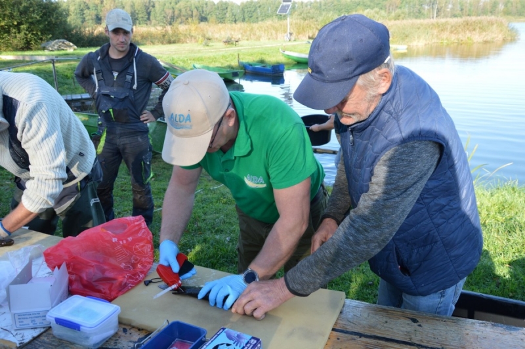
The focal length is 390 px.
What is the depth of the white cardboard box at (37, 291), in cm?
135.0
